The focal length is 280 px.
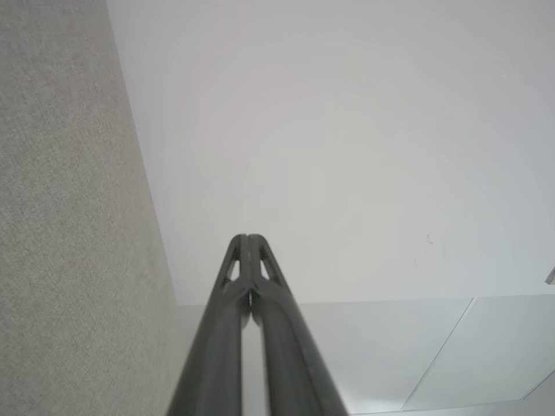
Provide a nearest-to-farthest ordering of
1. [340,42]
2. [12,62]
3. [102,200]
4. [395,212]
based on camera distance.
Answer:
1. [12,62]
2. [102,200]
3. [340,42]
4. [395,212]

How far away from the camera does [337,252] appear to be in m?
0.734

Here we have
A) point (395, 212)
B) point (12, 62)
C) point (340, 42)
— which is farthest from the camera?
point (395, 212)

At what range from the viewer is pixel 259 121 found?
1.770ft

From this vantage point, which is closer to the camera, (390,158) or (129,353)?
(129,353)

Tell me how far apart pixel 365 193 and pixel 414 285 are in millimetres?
349

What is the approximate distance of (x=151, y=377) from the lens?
0.376 metres

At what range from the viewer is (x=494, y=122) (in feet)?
1.819

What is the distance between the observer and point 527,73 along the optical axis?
0.511 meters

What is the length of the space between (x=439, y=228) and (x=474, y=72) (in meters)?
0.343

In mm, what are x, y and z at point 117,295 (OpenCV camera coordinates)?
(-164, 90, 279)

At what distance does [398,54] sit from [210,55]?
0.309 meters

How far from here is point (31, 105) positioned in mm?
168

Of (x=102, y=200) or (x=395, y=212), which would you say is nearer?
(x=102, y=200)

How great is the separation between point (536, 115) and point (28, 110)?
30.07 inches

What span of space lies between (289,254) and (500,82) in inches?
21.40

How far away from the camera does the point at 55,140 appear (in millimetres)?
191

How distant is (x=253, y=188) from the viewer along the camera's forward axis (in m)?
0.627

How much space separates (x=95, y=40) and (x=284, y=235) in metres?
0.544

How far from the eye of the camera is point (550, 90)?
1.753 feet

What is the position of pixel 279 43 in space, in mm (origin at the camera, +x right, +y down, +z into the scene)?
(3, -274, 464)

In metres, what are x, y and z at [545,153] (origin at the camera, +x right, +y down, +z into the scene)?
(0.541, -0.110, 0.606)
